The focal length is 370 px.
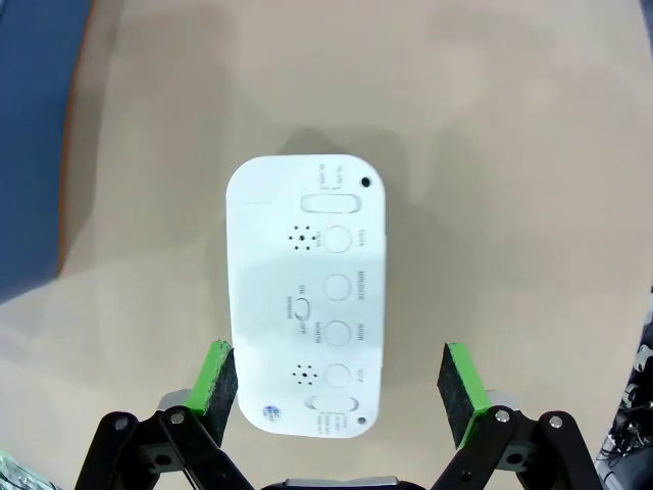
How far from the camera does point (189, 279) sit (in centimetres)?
21.6

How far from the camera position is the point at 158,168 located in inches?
8.24

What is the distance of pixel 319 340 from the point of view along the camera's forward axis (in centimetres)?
16.3

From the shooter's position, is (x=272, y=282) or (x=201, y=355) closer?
(x=272, y=282)

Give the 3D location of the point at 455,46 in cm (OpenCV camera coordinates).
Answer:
(7.4, -11.8, 18.2)

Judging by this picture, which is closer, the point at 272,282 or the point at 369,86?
the point at 272,282

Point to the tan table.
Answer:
(531,153)

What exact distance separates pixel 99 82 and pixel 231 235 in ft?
0.548

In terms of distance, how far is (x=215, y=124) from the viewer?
20.2 cm

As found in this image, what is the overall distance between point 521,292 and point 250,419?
167 millimetres

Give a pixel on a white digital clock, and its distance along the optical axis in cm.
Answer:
(306, 295), 16.1 cm

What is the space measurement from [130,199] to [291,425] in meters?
0.168

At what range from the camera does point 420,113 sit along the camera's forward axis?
0.190 metres

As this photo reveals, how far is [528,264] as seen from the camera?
194 millimetres

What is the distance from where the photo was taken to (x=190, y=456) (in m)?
0.078

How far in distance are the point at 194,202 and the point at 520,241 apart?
0.192 meters

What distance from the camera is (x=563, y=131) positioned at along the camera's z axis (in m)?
0.181

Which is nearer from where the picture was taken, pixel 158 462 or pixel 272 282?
pixel 158 462

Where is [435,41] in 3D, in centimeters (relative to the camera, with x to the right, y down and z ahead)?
(6.2, -12.0, 18.3)
